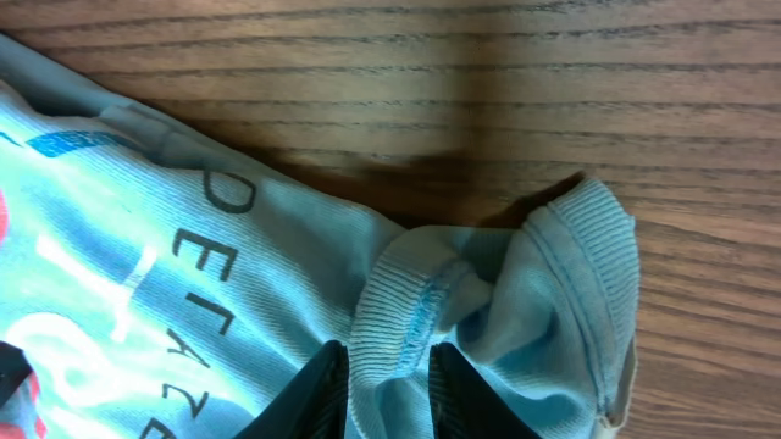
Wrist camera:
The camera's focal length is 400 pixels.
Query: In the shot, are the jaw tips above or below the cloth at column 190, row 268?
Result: below
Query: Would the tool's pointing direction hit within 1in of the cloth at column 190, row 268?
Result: no
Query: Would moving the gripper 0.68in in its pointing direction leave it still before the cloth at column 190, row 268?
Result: yes
